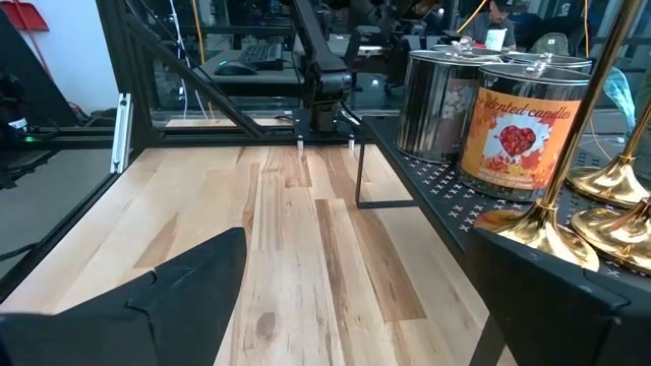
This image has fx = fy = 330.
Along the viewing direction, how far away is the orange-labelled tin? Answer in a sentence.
Its depth is about 22.9 cm.

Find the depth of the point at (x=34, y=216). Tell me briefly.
Around 43.7 cm.

